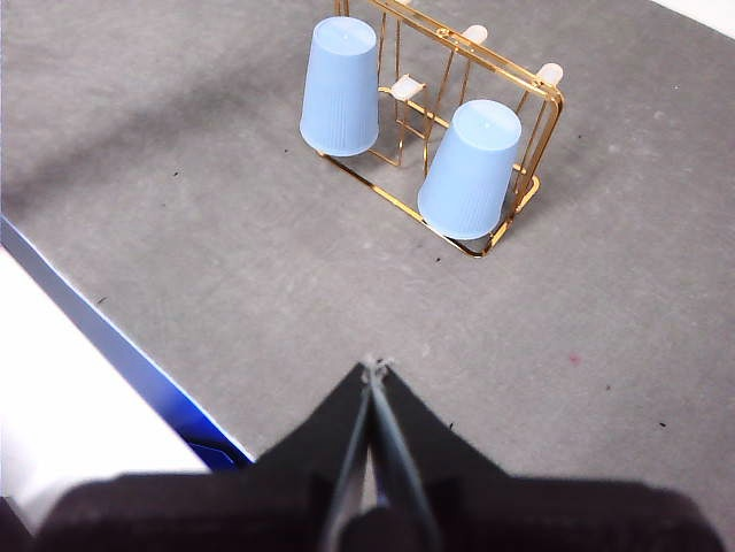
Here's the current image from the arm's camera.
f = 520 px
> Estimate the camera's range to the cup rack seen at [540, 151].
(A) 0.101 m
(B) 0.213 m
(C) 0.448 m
C
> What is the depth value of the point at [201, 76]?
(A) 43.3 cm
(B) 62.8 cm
B
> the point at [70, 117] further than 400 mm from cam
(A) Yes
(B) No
A
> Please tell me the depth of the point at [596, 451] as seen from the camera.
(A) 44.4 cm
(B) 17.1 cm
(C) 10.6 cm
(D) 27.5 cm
A
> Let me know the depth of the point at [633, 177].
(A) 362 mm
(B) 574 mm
B
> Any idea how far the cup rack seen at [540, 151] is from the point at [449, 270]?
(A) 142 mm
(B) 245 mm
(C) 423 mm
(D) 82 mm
A
